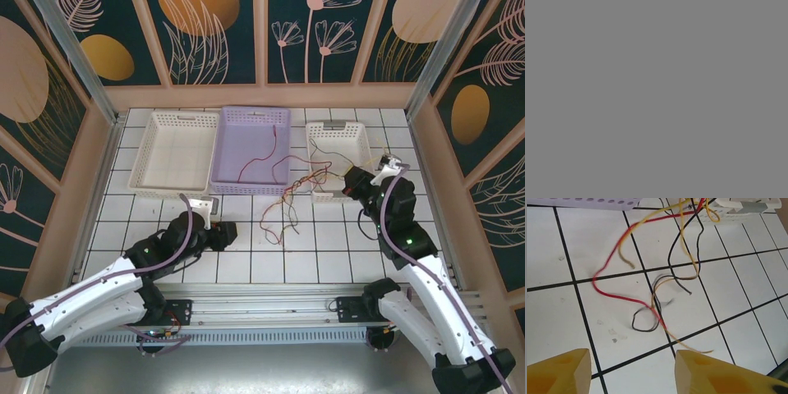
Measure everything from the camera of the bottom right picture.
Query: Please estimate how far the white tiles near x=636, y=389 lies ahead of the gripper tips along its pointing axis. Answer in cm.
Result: 10.0
